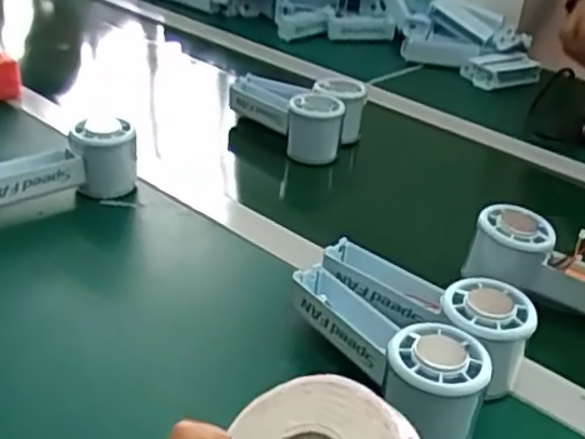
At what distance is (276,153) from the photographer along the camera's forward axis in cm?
77.4

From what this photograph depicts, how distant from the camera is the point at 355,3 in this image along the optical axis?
3.728 ft

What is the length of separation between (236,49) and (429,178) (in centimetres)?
33.6

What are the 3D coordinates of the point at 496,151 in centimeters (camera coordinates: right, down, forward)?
(23.3, -7.7, 82.0)

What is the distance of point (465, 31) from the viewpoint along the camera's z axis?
104.7cm

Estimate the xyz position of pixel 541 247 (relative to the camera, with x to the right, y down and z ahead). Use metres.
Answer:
(0.183, 0.020, 0.528)

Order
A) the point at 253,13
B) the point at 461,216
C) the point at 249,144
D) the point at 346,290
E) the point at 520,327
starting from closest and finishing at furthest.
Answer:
1. the point at 520,327
2. the point at 346,290
3. the point at 249,144
4. the point at 461,216
5. the point at 253,13

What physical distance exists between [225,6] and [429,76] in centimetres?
36.3

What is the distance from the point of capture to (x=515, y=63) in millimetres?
1031

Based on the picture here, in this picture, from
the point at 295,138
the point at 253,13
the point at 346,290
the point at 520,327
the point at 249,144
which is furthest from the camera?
the point at 253,13

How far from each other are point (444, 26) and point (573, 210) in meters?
0.410

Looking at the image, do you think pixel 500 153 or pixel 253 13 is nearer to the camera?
pixel 500 153

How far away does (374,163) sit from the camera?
997 millimetres

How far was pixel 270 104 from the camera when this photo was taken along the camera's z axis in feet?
2.525

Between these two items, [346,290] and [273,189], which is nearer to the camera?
[346,290]

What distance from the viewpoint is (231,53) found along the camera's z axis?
104.3 cm

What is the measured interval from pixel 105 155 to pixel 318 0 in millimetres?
618

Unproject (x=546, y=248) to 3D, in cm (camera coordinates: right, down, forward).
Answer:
(18.8, 2.1, 53.1)

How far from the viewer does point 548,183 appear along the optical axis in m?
0.794

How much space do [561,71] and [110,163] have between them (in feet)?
2.194

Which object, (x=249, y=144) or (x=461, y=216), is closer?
(x=249, y=144)

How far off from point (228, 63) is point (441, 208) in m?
0.377

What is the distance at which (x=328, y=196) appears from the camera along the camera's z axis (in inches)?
29.81
